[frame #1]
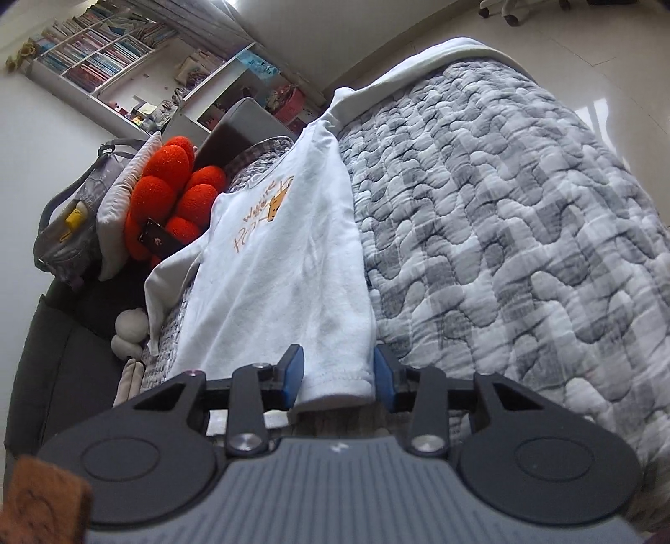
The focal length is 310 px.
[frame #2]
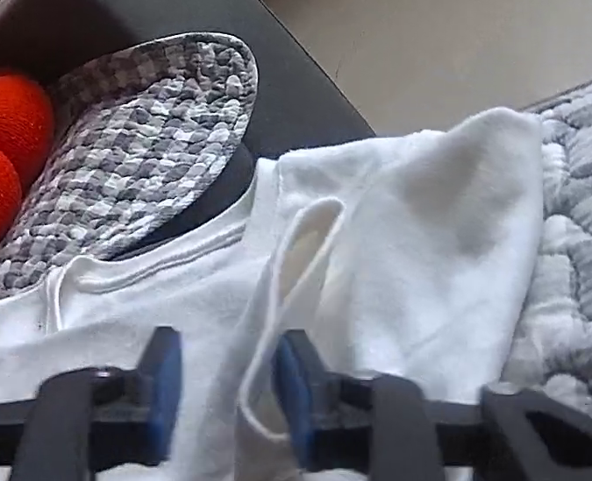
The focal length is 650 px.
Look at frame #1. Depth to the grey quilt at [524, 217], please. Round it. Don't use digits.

Fourteen centimetres.

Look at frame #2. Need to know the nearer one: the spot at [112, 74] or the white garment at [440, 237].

The white garment at [440, 237].

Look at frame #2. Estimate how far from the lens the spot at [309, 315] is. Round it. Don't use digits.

Seventeen centimetres.

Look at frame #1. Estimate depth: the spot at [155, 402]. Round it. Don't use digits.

Seven centimetres.

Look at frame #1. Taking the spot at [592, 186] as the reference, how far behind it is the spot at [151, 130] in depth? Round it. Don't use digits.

One hundred seventeen centimetres.

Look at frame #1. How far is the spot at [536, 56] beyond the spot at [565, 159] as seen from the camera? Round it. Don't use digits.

Fifty-nine centimetres.

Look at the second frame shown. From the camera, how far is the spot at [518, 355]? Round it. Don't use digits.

Fifteen centimetres.

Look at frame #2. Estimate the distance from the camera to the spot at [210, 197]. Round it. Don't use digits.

Fifty-three centimetres.

